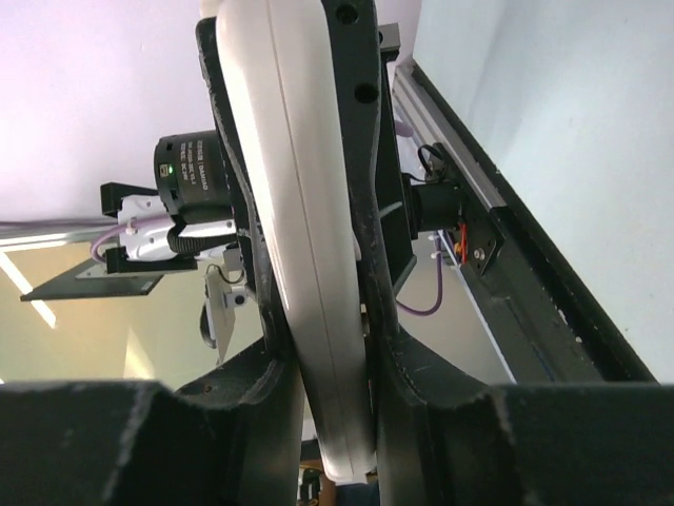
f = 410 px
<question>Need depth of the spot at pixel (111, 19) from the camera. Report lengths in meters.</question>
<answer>The spot at pixel (111, 19) sits about 0.565 meters away.</answer>
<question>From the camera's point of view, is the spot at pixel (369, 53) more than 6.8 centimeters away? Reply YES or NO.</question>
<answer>YES</answer>
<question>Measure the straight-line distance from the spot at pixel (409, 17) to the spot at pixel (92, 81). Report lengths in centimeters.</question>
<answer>That's roughly 49.7 centimeters.</answer>
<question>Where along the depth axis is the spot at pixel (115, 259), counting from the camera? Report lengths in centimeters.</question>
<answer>It's roughly 40.1 centimeters from the lens.</answer>
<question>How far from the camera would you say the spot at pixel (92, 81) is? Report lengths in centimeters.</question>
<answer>Roughly 62.2 centimeters.</answer>
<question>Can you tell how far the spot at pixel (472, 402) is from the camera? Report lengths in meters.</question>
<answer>I'd estimate 0.040 meters.</answer>
